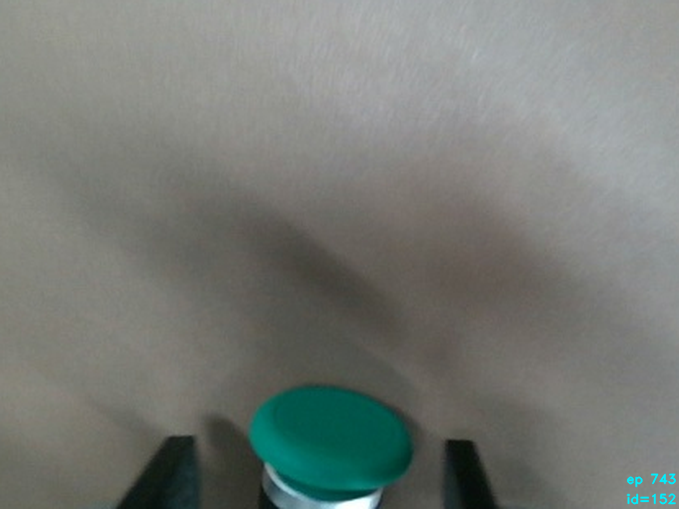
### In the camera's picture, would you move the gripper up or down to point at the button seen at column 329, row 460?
up

